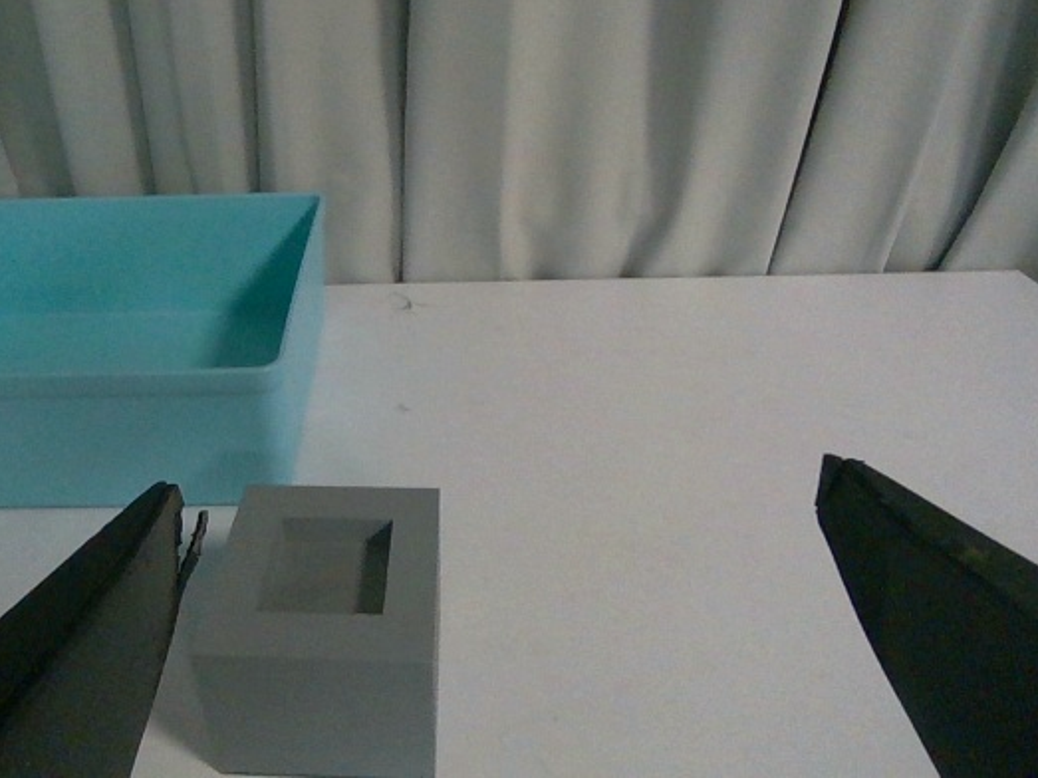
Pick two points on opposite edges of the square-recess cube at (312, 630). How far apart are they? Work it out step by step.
True span: about 8.9 cm
Edges: (195, 629), (435, 633)
Span in pixels = sqrt((435 - 195)^2 + (633 - 629)^2) = 240 px
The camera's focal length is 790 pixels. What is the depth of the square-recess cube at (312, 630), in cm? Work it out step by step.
Depth = focal length * true span / span in pixels = 790 * 8.9 / 240 = 29.3 cm
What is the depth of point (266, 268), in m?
0.632
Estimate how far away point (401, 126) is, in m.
0.626
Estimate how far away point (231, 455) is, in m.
0.436
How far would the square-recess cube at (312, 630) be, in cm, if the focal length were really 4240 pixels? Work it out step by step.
Depth = focal length * true span / span in pixels = 4240 * 8.9 / 240 = 157.2 cm
